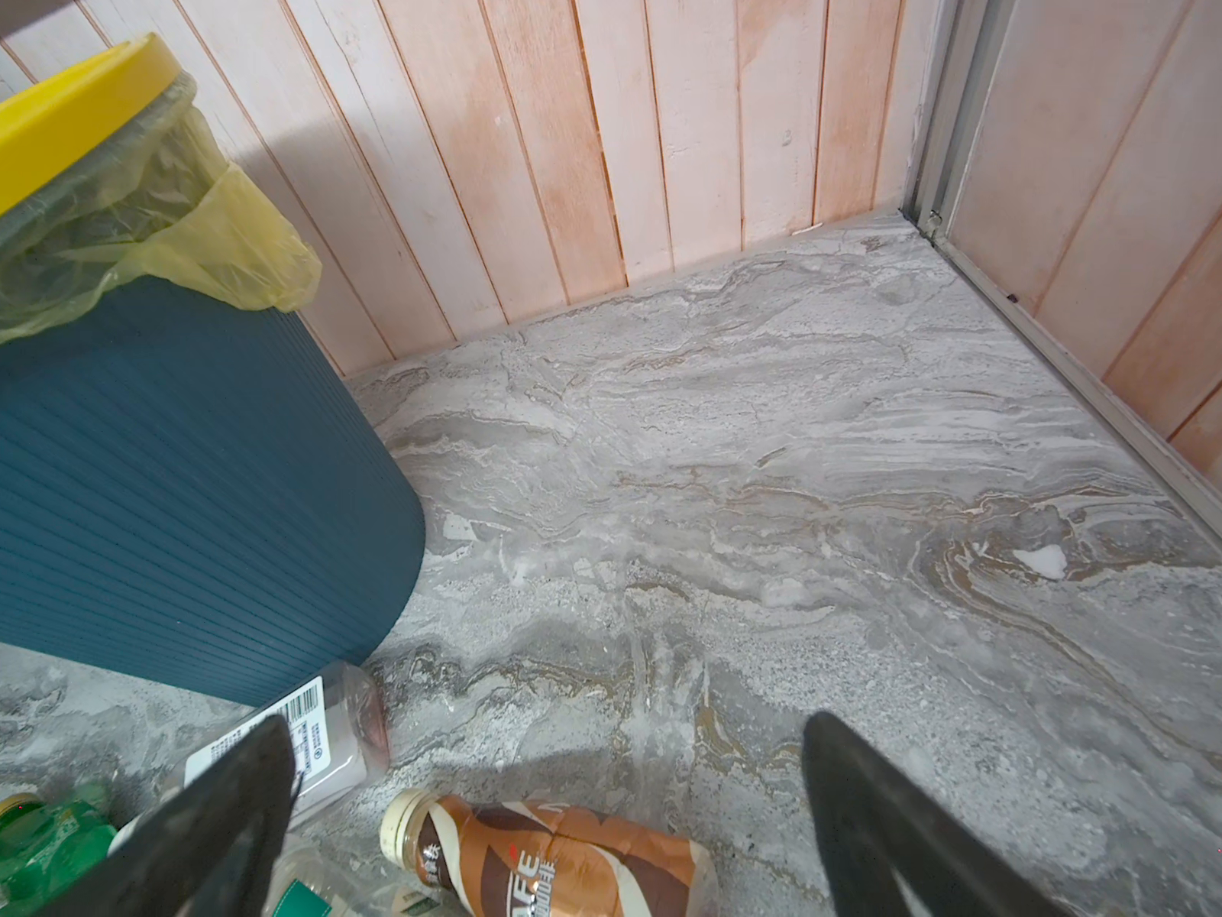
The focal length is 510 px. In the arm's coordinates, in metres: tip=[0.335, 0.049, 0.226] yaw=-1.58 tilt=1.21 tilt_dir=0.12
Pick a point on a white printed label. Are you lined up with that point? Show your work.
White printed label: at (314, 720)
Going straight down, the gripper lands at: (666, 842)
Error right in the image ≈ -0.197 m
Error up in the image ≈ 0.062 m
Image right, in the arm's axes = (cos(yaw), sin(yaw)) = (cos(-1.58), sin(-1.58)) = (-0.009, -1.000)
Image up, in the arm's axes = (-sin(yaw), cos(yaw)) = (1.000, -0.009)
Move = error right × image right + error up × image up = -0.197 × (-0.009, -1.000) + 0.062 × (1.000, -0.009) = (0.064, 0.196) m
Target = tip + move = (0.335, 0.049) + (0.064, 0.196) = (0.399, 0.245) m
Distance to move = √(0.064² + 0.196²) = 0.206 m
Lined up (within 0.02 m)? 0.206 ≥ 0.02, so no
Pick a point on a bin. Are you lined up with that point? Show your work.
Bin: at (130, 494)
Going straight down, the gripper lands at: (666, 842)
Error right in the image ≈ -0.179 m
Error up in the image ≈ 0.102 m
Image right, in the arm's axes = (cos(yaw), sin(yaw)) = (cos(-1.58), sin(-1.58)) = (-0.009, -1.000)
Image up, in the arm's axes = (-sin(yaw), cos(yaw)) = (1.000, -0.009)
Move = error right × image right + error up × image up = -0.179 × (-0.009, -1.000) + 0.102 × (1.000, -0.009) = (0.104, 0.178) m
Target = tip + move = (0.335, 0.049) + (0.104, 0.178) = (0.439, 0.227) m
Distance to move = √(0.104² + 0.178²) = 0.206 m
Lined up (within 0.02 m)? 0.206 ≥ 0.02, so no
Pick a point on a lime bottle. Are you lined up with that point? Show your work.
Lime bottle: at (43, 842)
Going straight down, the gripper lands at: (666, 842)
Error right in the image ≈ -0.389 m
Error up in the image ≈ 0.015 m
Image right, in the arm's axes = (cos(yaw), sin(yaw)) = (cos(-1.58), sin(-1.58)) = (-0.009, -1.000)
Image up, in the arm's axes = (-sin(yaw), cos(yaw)) = (1.000, -0.009)
Move = error right × image right + error up × image up = -0.389 × (-0.009, -1.000) + 0.015 × (1.000, -0.009) = (0.019, 0.389) m
Target = tip + move = (0.335, 0.049) + (0.019, 0.389) = (0.354, 0.438) m
Distance to move = √(0.019² + 0.389²) = 0.389 m
Lined up (within 0.02 m)? 0.389 ≥ 0.02, so no
